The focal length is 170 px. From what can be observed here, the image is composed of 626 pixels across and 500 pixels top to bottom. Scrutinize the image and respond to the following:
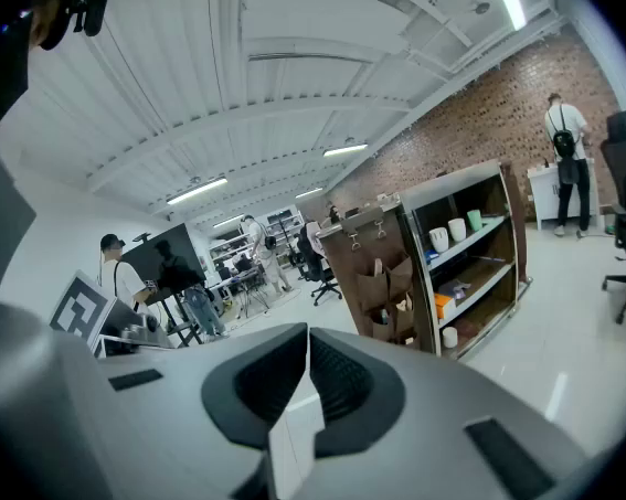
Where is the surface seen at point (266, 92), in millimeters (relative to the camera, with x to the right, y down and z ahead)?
(-556, -1926, 1520)

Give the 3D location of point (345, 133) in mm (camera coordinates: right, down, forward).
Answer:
(705, -2527, 3127)

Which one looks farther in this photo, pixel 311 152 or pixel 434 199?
pixel 311 152

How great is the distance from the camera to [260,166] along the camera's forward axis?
3330 mm

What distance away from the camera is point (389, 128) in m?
3.23

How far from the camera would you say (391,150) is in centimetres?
331.8

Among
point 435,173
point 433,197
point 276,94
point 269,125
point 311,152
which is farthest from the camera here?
point 311,152

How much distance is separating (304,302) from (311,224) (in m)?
1.28

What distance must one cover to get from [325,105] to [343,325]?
2.89 meters

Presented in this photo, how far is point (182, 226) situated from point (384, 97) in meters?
3.70

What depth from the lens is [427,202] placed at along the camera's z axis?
1.722ft

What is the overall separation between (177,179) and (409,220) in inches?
146.33

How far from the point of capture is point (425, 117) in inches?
89.47

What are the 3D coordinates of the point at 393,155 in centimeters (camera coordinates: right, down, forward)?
(186.4, -217.1, 331.0)

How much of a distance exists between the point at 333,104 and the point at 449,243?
251.0 centimetres

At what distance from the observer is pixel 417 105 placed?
7.416 feet

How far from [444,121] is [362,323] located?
3.55m

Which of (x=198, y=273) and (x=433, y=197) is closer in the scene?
(x=433, y=197)

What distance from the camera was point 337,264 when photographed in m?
0.58

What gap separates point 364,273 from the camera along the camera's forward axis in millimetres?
567

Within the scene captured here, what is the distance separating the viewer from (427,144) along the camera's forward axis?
248.9cm

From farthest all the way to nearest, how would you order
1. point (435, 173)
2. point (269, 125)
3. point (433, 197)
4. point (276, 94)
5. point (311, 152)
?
1. point (311, 152)
2. point (435, 173)
3. point (269, 125)
4. point (276, 94)
5. point (433, 197)

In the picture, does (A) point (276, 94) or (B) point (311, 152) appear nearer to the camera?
(A) point (276, 94)
